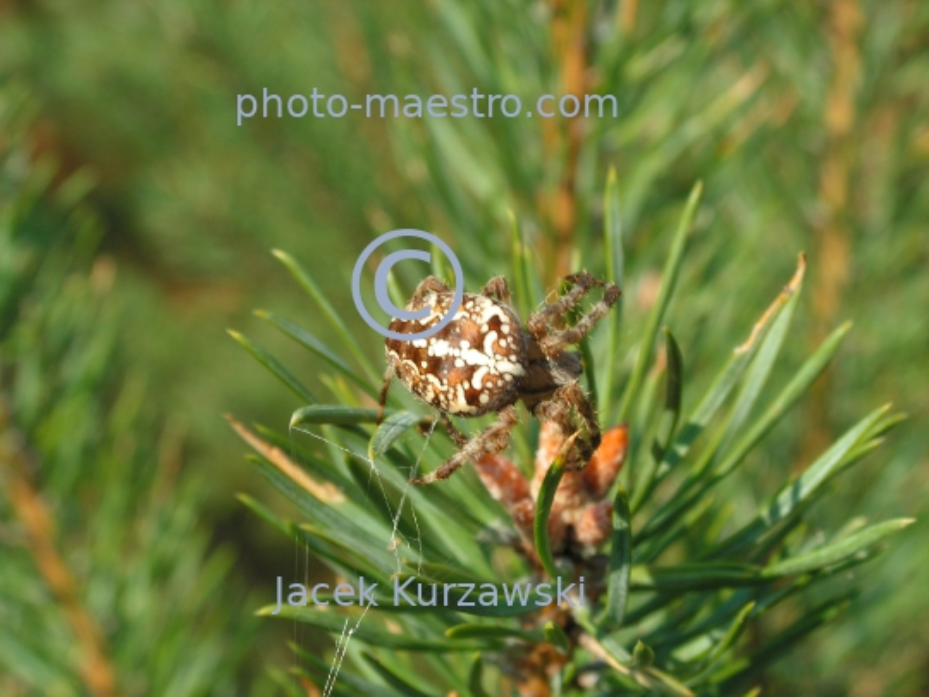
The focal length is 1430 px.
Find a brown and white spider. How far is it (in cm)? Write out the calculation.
Pixel: (498, 365)
Edges: (387, 360), (580, 367)
Apparent span = sqrt((580 - 387)**2 + (367 - 360)**2) = 193 px
Physical span ~ 1.5 cm
Depth = focal length * physical span / apparent span = 1430 * 1.5 / 193 = 11.1 cm
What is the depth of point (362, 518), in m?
0.119
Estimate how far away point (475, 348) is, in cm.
10.9
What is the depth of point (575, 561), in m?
0.124
